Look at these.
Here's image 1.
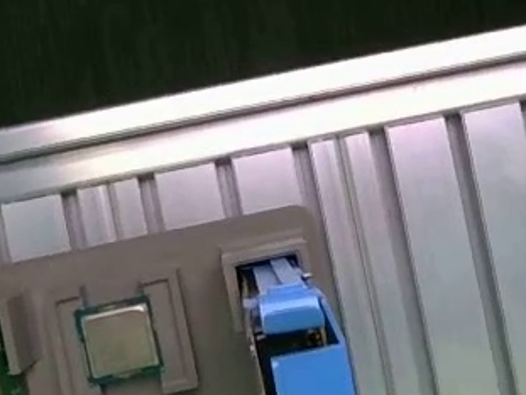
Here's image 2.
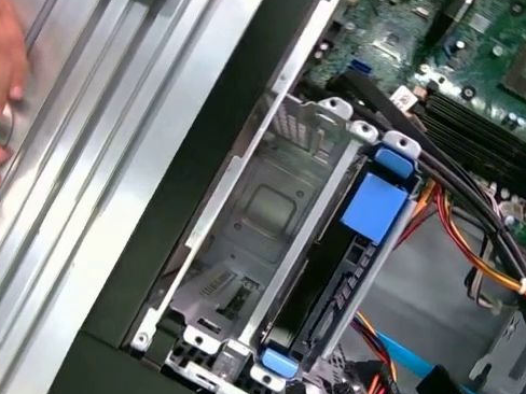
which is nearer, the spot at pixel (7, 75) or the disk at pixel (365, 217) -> The disk at pixel (365, 217), by the look of it.
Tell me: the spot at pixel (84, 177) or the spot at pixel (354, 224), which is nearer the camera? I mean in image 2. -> The spot at pixel (354, 224) is in front.
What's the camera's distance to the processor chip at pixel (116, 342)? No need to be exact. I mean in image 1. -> The camera is 32 cm from the processor chip at pixel (116, 342).
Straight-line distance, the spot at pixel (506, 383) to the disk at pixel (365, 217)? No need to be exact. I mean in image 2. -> Somewhere around 19 cm.
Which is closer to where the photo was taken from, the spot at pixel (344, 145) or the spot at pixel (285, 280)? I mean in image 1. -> Should be the spot at pixel (285, 280).
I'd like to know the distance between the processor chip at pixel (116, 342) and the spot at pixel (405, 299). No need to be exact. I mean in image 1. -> About 14 cm, straight-line.
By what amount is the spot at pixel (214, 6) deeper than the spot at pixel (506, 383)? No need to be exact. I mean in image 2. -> By about 9 cm.
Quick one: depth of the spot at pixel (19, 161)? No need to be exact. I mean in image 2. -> That's 37 cm.
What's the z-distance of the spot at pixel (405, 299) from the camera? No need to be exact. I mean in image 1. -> 34 cm.
